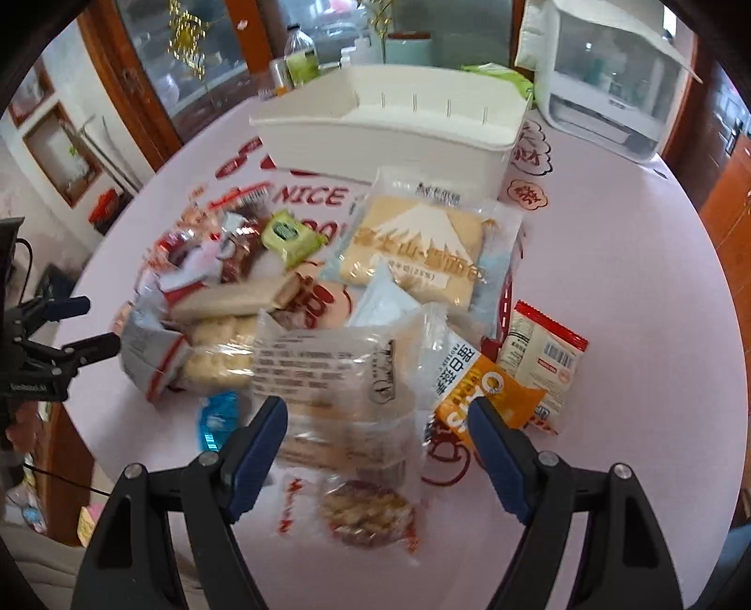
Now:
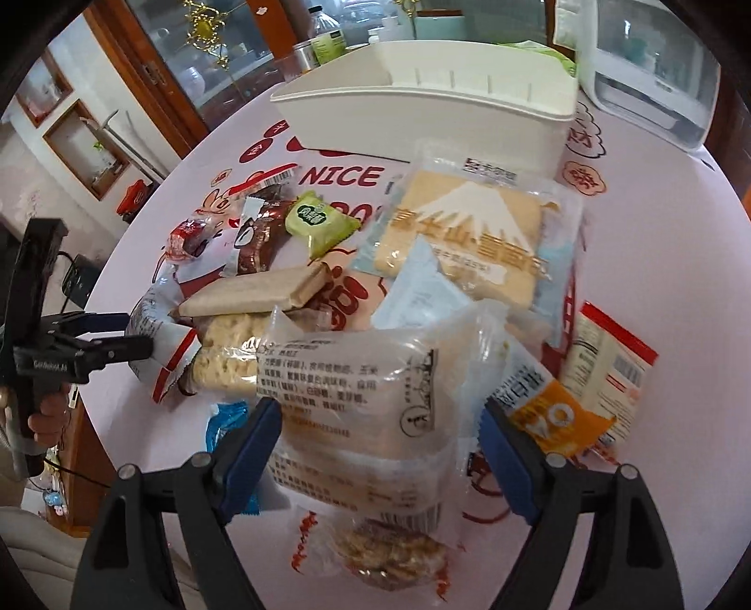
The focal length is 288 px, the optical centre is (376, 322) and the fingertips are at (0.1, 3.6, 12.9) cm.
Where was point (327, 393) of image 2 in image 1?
[312, 375]
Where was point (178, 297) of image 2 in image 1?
[164, 305]
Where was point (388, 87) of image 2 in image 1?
[353, 116]
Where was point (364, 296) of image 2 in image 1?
[330, 301]
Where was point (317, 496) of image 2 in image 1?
[302, 462]
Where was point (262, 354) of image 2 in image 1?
[257, 348]
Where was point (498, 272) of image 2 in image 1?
[442, 279]
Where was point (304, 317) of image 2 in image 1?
[282, 318]
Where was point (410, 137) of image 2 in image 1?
[371, 163]
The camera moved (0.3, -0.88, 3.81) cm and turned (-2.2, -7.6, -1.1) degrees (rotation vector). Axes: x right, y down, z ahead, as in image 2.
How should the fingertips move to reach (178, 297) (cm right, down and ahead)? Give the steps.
Same point in image 1: (164, 305)
Lens distortion: too large to triangulate
Estimated depth ≈ 21.5 cm
Right of the camera ≈ -17.9 cm
Down from the camera ≈ -2.3 cm
From the fingertips = (right, down, depth) − fingertips = (-17.9, -2.3, 21.5) − (0.1, 3.6, 12.9) = (-18.0, -5.9, 8.6) cm
If I closed now, would that point be between the fingertips? no
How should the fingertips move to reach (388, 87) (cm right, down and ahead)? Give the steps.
Same point in image 1: (353, 116)
Lens distortion: too large to triangulate
Estimated depth ≈ 17.2 cm
Right of the camera ≈ 1.0 cm
Down from the camera ≈ -18.8 cm
From the fingertips = (right, down, depth) − fingertips = (1.0, -18.8, 17.2) − (0.1, 3.6, 12.9) = (0.9, -22.4, 4.3) cm
If I closed now, would that point be between the fingertips? no
